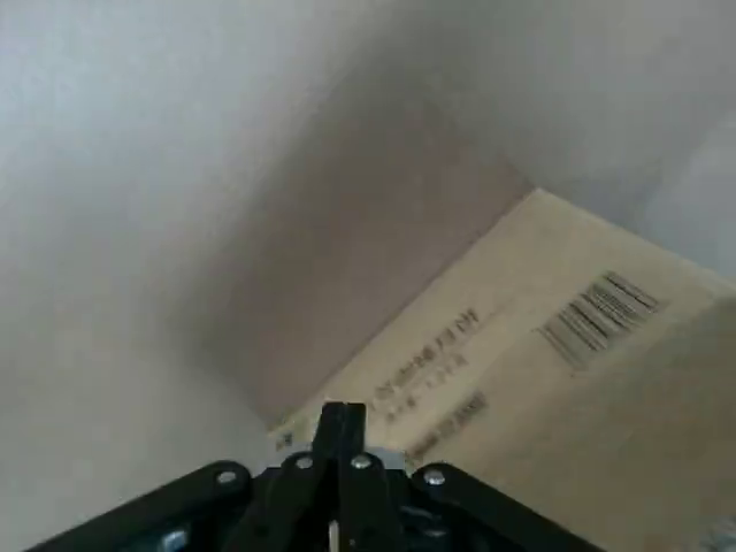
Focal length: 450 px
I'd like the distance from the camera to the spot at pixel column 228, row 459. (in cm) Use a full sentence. The spot at pixel column 228, row 459 sits 44 centimetres from the camera.
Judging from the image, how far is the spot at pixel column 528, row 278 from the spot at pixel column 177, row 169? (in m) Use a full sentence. The spot at pixel column 528, row 278 and the spot at pixel column 177, row 169 are 0.26 metres apart.
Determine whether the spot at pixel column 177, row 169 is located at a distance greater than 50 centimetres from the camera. No.
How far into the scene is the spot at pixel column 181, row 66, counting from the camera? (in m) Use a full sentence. Seen from the camera, the spot at pixel column 181, row 66 lies at a depth of 0.30 metres.
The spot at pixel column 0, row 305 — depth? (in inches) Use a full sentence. From where the picture was taken, the spot at pixel column 0, row 305 is about 14 inches away.
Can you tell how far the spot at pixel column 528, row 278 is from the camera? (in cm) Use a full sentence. Seen from the camera, the spot at pixel column 528, row 278 lies at a depth of 31 centimetres.
